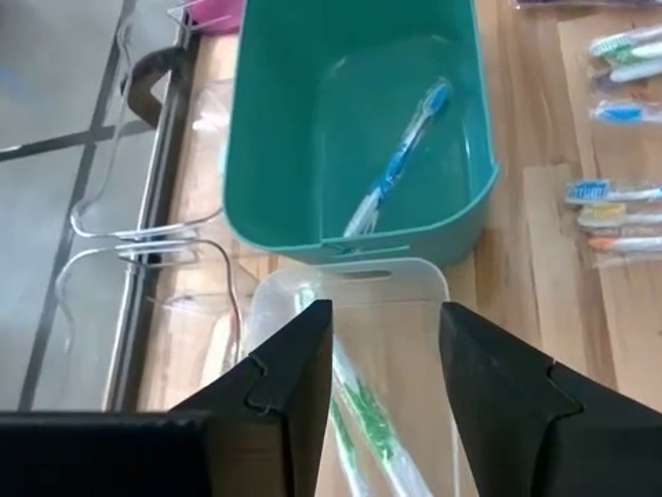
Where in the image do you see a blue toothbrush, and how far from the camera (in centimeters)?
(400, 152), 41.0 centimeters

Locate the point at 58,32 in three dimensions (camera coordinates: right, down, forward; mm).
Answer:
(-1501, -1190, 2501)

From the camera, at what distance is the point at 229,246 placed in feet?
1.498

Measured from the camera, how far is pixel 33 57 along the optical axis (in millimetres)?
2513

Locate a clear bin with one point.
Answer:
(350, 271)

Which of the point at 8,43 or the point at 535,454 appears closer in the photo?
the point at 535,454

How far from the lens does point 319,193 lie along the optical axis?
0.431 m

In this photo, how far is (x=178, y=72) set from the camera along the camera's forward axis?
0.546m

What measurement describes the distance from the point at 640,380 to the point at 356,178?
0.277 m

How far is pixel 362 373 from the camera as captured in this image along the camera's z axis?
0.364 meters

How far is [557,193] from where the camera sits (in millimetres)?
354

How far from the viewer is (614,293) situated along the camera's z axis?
316 mm

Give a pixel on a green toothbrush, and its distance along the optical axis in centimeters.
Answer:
(362, 413), 34.5 centimeters

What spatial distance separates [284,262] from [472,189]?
18.3 centimetres

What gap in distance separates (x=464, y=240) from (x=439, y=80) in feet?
0.614

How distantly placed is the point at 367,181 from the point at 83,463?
15.63 inches

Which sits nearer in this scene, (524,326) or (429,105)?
(524,326)

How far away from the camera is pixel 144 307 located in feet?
1.497

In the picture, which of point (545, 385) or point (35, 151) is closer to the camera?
point (545, 385)

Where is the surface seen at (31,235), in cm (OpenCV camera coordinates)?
(-132.0, -5.7, 199.7)
